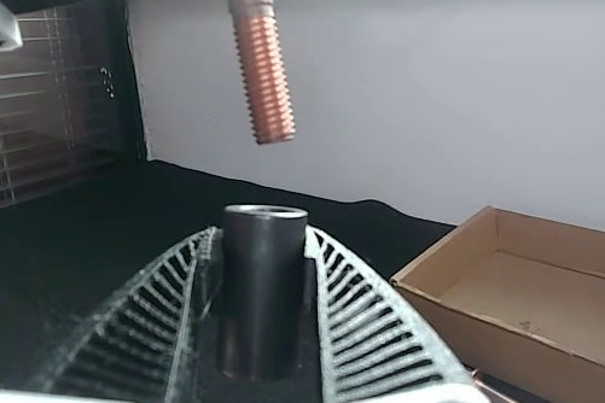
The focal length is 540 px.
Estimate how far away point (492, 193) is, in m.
0.492
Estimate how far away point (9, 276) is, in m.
0.487
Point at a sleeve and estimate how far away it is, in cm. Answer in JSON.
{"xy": [265, 284], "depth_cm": 12.6}
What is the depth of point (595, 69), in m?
0.414
